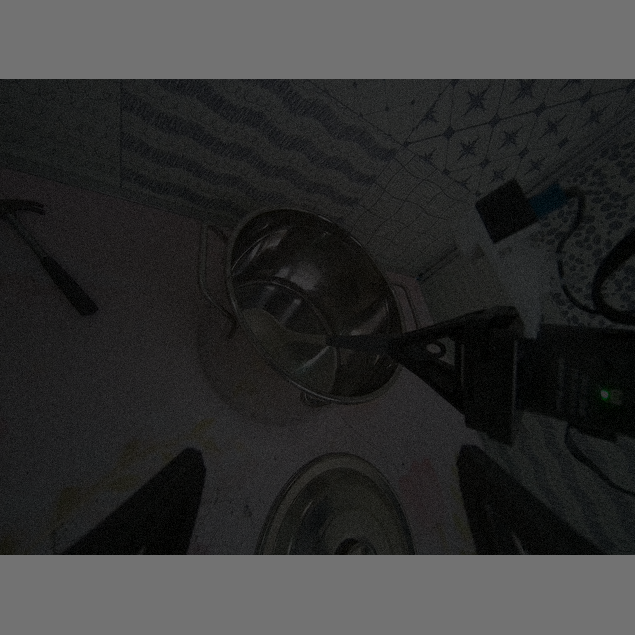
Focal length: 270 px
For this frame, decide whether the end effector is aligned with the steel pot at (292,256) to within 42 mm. No
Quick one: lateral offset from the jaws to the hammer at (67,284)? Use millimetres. 315 mm left
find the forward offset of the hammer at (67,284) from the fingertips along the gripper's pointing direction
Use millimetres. 237 mm
